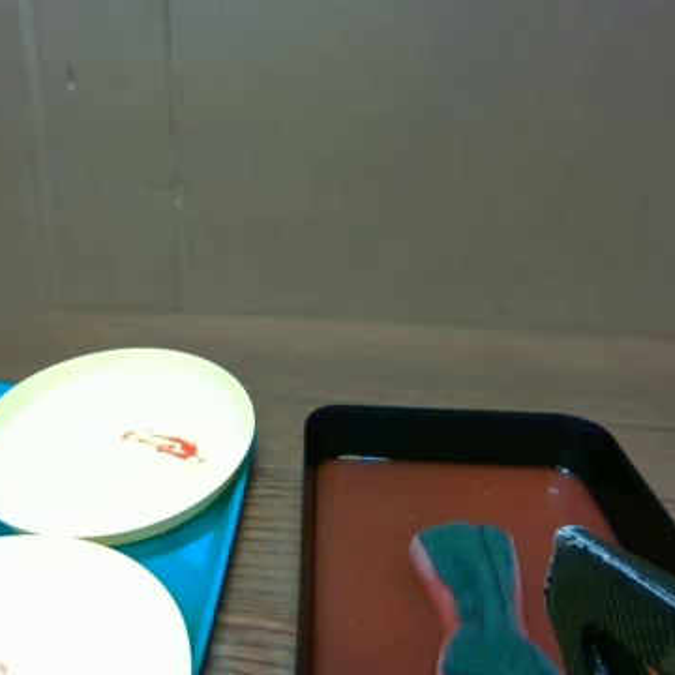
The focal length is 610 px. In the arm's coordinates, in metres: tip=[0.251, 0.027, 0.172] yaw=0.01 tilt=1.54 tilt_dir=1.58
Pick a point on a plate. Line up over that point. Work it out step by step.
Plate: pixel (111, 443)
Going straight down, the gripper lands: below the picture
Error right in the picture ≈ -0.098 m
Error up in the picture ≈ 0.268 m
Picture right, in the arm's axes = (cos(yaw), sin(yaw)) = (cos(0.01), sin(0.01)) = (1.000, 0.010)
Picture up, in the arm's axes = (-sin(yaw), cos(yaw)) = (-0.010, 1.000)
Move = error right · picture right + error up · picture up = -0.098 · (1.000, 0.010) + 0.268 · (-0.010, 1.000) = (-0.101, 0.267) m
Target = tip + move = (0.251, 0.027) + (-0.101, 0.267) = (0.150, 0.294) m
Distance to move = √((-0.101)² + 0.267²) = 0.285 m
Lined up already (within 0.02 m)? 0.285 ≥ 0.02, so no
